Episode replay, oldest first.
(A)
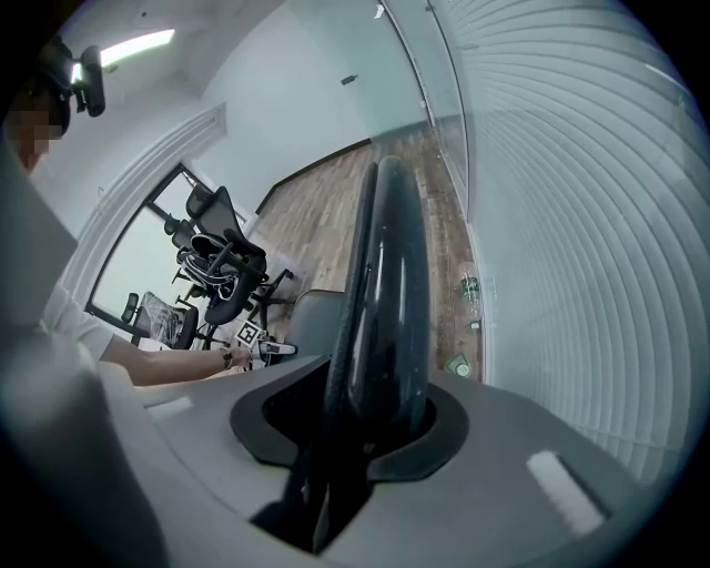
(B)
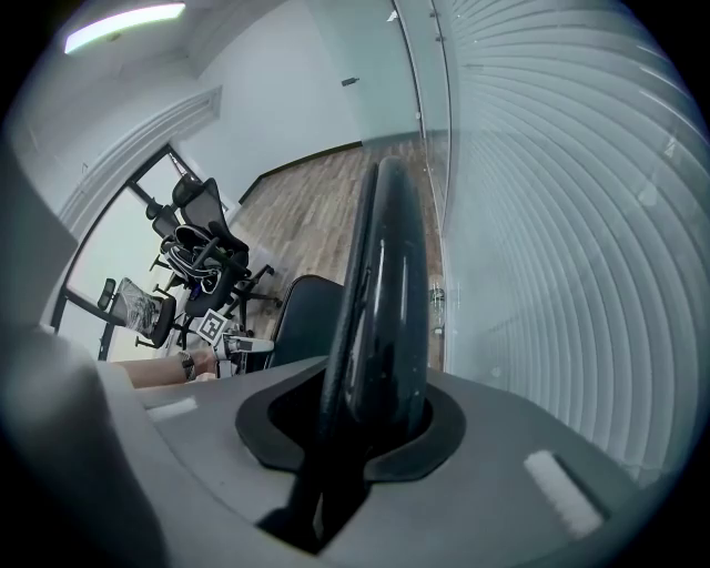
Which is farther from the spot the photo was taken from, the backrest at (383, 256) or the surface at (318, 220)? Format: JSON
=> {"value": "surface at (318, 220)"}
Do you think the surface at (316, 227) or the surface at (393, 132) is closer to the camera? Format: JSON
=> {"value": "surface at (316, 227)"}
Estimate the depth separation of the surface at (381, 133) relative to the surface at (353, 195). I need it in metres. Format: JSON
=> {"value_m": 0.296}
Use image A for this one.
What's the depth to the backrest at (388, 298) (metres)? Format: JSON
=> {"value_m": 0.061}
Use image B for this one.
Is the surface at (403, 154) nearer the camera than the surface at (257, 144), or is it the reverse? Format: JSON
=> {"value": "surface at (403, 154)"}
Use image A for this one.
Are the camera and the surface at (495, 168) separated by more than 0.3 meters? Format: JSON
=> {"value": true}
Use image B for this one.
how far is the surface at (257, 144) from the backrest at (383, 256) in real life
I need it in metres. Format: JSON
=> {"value_m": 3.443}
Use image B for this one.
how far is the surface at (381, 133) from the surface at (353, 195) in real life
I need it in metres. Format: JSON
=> {"value_m": 1.236}
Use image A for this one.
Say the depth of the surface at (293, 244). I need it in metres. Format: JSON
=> {"value_m": 1.646}
